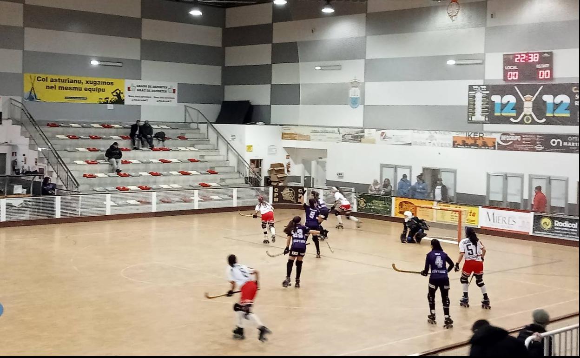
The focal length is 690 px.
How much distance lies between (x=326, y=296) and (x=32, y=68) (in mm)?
22480

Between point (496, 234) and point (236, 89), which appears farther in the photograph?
point (236, 89)

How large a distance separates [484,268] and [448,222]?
6.73m

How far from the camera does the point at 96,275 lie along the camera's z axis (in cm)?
1680

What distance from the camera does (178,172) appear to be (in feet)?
107

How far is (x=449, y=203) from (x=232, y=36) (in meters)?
17.2

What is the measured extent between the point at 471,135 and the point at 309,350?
57.5ft

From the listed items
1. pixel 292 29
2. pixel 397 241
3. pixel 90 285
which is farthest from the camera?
pixel 292 29

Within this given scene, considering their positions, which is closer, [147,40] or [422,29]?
[422,29]

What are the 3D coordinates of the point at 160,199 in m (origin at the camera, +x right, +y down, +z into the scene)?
(-5.33, 0.85, 28.36)

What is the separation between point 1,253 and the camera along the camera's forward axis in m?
19.4

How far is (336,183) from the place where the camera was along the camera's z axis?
31.6 metres

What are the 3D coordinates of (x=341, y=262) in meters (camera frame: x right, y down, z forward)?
(1.42, 2.31, 19.17)

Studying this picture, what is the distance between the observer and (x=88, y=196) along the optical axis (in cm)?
2628

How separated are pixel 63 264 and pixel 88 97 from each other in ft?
57.0

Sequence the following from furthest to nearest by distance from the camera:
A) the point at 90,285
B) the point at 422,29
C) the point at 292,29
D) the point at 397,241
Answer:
1. the point at 292,29
2. the point at 422,29
3. the point at 397,241
4. the point at 90,285

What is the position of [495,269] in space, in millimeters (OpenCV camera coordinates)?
(5526, 2429, 18578)

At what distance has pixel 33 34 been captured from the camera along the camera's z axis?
31.7 meters

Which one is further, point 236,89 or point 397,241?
point 236,89

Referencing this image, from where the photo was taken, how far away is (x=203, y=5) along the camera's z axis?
122ft

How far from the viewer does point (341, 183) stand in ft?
103

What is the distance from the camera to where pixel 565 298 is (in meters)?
15.2

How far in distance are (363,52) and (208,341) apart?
2169 cm
